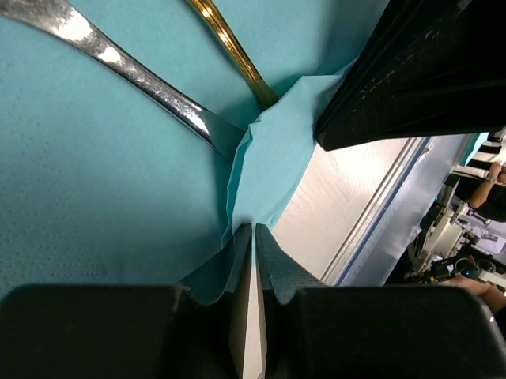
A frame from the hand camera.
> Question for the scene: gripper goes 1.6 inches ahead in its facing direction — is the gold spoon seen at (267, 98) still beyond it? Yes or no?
no
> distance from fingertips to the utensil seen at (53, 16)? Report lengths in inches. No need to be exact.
4
